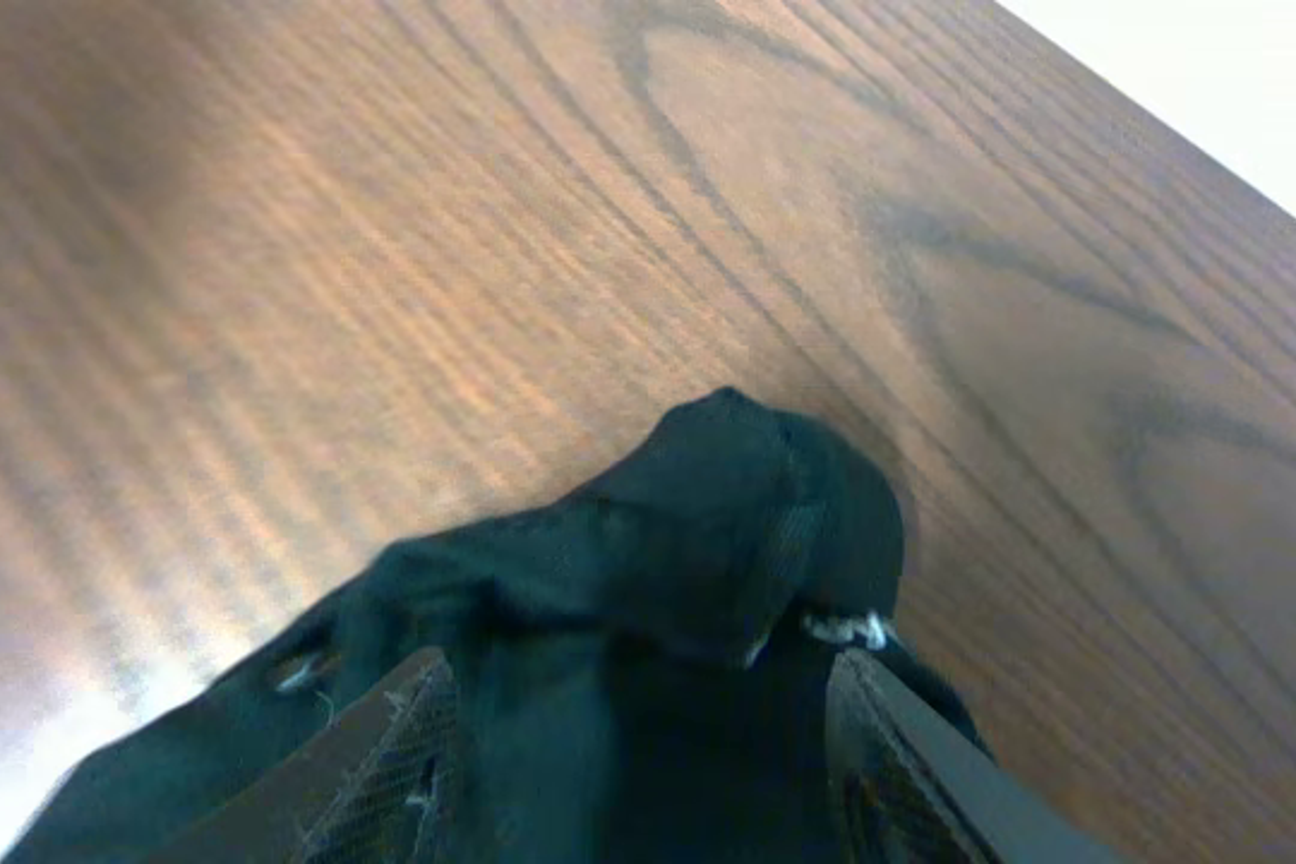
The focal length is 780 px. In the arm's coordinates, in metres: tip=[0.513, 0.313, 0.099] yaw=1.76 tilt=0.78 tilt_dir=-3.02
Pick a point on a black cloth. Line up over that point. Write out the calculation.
Black cloth: pixel (613, 603)
Going straight down, the gripper lands at: (623, 713)
Gap right in the picture ≈ -0.003 m
Gap up in the picture ≈ 0.019 m
Picture right, in the arm's axes = (cos(yaw), sin(yaw)) = (cos(1.76), sin(1.76)) = (-0.188, 0.982)
Picture up, in the arm's axes = (-sin(yaw), cos(yaw)) = (-0.982, -0.188)
Move = gap right × picture right + gap up × picture up = -0.003 × (-0.188, 0.982) + 0.019 × (-0.982, -0.188) = (-0.018, -0.007) m
Target = tip + move = (0.513, 0.313) + (-0.018, -0.007) = (0.495, 0.306) m
Distance to move = √((-0.018)² + (-0.007)²) = 0.019 m
Lined up before the move (within 0.02 m)? 0.019 < 0.02, so yes
